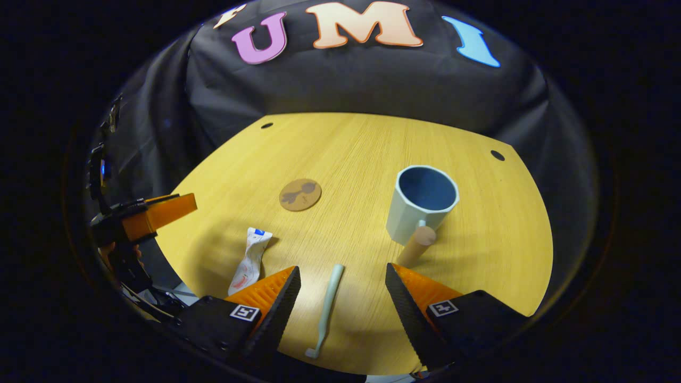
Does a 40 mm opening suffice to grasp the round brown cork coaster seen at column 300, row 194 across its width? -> No.
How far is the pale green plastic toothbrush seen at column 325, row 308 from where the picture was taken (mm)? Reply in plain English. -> In this image, the depth of the pale green plastic toothbrush seen at column 325, row 308 is roughly 167 mm.
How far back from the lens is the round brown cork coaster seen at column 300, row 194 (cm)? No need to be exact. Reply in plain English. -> The round brown cork coaster seen at column 300, row 194 is at a depth of 31 cm.
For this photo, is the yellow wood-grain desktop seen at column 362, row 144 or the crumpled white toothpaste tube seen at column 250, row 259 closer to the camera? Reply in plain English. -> Of the yellow wood-grain desktop seen at column 362, row 144 and the crumpled white toothpaste tube seen at column 250, row 259, the lower depth value goes to the crumpled white toothpaste tube.
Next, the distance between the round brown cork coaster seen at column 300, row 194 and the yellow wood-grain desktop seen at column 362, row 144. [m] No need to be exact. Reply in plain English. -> A string stretched from the round brown cork coaster seen at column 300, row 194 to the yellow wood-grain desktop seen at column 362, row 144 would measure 0.22 m.
